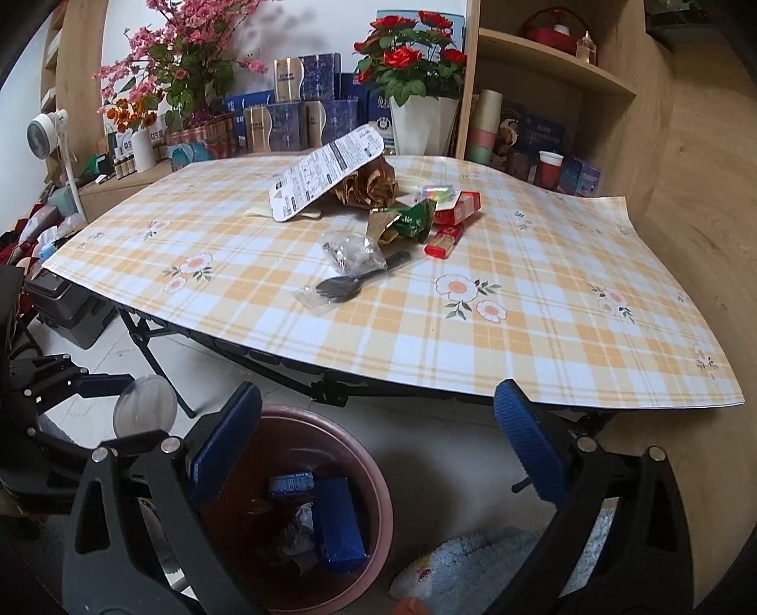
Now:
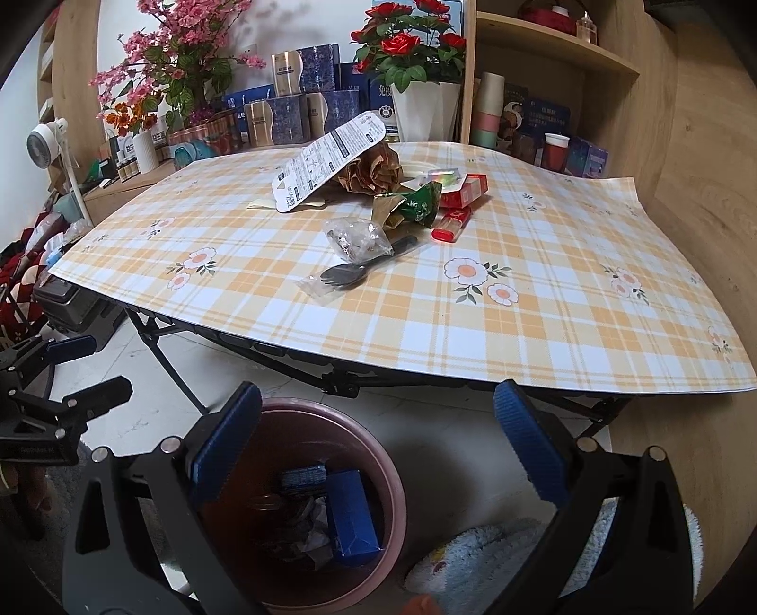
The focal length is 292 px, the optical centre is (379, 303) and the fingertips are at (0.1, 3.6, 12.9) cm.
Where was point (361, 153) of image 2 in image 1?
[359, 167]
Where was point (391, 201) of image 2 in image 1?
[386, 217]
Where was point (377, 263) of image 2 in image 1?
[371, 277]
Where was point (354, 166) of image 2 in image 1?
[351, 180]
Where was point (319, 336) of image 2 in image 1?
[314, 346]
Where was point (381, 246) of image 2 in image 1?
[375, 261]
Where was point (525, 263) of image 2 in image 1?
[514, 281]
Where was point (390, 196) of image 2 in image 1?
[385, 211]
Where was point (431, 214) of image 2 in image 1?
[424, 230]
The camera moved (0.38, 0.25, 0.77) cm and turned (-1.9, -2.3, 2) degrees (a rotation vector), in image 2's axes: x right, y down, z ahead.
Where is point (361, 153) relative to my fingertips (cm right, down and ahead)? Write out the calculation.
In image 1: (359, 167)
Lens distortion: small
Without the rotation = (359, 167) rotated by (1.9, 2.3, -2) degrees = (366, 156)
Shift in x = 366 - 361 = 5 px, too small to triangulate
Estimated depth: about 29.4 cm
Right of the camera: about -1.9 cm
Down from the camera: about -16.7 cm
From the fingertips = (right, down, depth) - fingertips = (-1.9, -16.7, 29.4) - (0.1, 3.6, 12.9) = (-2.0, -20.3, 16.5) cm
If I closed now, would that point be between the fingertips? no
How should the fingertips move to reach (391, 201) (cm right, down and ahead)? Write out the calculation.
In image 1: (386, 217)
Lens distortion: small
Without the rotation = (386, 217) rotated by (1.9, 2.3, -2) degrees = (395, 206)
Shift in y = 206 - 201 = 5 px, too small to triangulate
Estimated depth: about 25.7 cm
Right of the camera: about 1.1 cm
Down from the camera: about -9.3 cm
From the fingertips = (right, down, depth) - fingertips = (1.1, -9.3, 25.7) - (0.1, 3.6, 12.9) = (1.0, -12.9, 12.8) cm
If I closed now, would that point be between the fingertips? no
